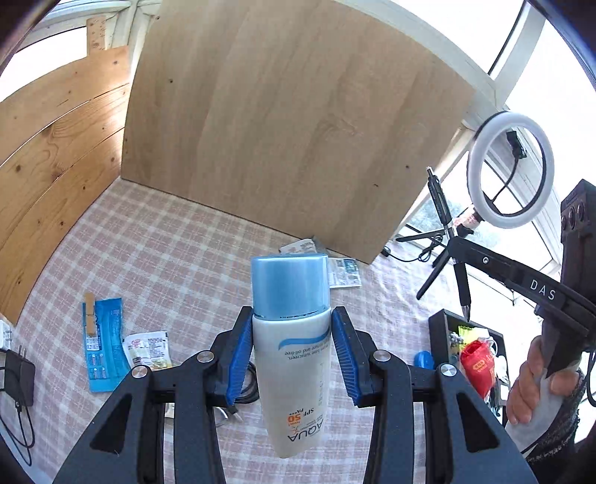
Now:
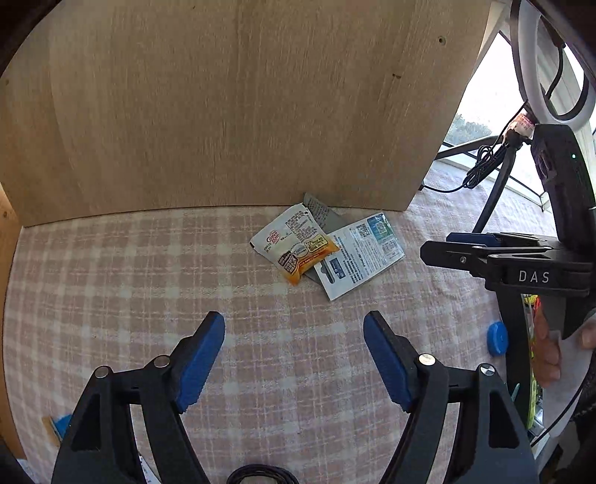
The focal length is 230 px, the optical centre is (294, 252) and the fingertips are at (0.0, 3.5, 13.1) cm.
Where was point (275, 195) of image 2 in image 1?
[299, 231]
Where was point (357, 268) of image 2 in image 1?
[330, 279]
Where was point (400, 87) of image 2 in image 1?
[377, 191]
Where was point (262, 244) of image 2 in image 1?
[285, 252]
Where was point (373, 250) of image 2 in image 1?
[342, 274]
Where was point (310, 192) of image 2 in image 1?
[317, 236]
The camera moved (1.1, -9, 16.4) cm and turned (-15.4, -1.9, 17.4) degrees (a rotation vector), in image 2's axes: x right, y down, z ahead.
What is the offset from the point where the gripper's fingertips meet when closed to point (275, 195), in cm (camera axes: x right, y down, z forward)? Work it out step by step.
In image 1: (299, 231)
Lens distortion: small
With the camera's turn undone = (299, 231) rotated by (15.4, 1.9, -17.4) degrees = (290, 165)
Disparity in y = 165 - 195 = -30 px
Pixels from centre = 165 - 252 = -87 px
Depth = (focal length * move down - pixels from centre * move ahead) / disparity = (230 * (-9) - (-87) * 16.4) / (-30) = (-2070 - (-1426.8)) / (-30) = -643.2 / (-30) = 21.4 cm
Right of the camera = (x - centre x) * depth / focal length = (275 - 294) * 21.4 / 230 = -1.8 cm
Down from the camera = (y - centre y) * depth / focal length = (195 - 252) * 21.4 / 230 = -5.3 cm
From the fingertips = (right, down, depth) - fingertips = (-1.8, -5.3, 21.4) - (0.0, 3.5, 13.1) = (-1.8, -8.8, 8.3) cm
Between the fingers? no
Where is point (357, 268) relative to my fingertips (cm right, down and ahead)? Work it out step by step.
In image 1: (330, 279)
Lens distortion: small
With the camera's turn undone = (330, 279) rotated by (15.4, 1.9, -17.4) degrees = (335, 204)
Disparity in y = 204 - 268 = -64 px
Pixels from centre = 204 - 252 = -48 px
Depth = (focal length * move down - pixels from centre * move ahead) / disparity = (230 * (-9) - (-48) * 16.4) / (-64) = (-2070 - (-787.2)) / (-64) = -1282.8 / (-64) = 20.0 cm
Right of the camera = (x - centre x) * depth / focal length = (357 - 294) * 20.0 / 230 = 5.5 cm
Down from the camera = (y - centre y) * depth / focal length = (268 - 252) * 20.0 / 230 = 1.4 cm
From the fingertips = (right, down, depth) - fingertips = (5.5, 1.4, 20.0) - (0.0, 3.5, 13.1) = (5.5, -2.1, 6.9) cm
Between the fingers? no
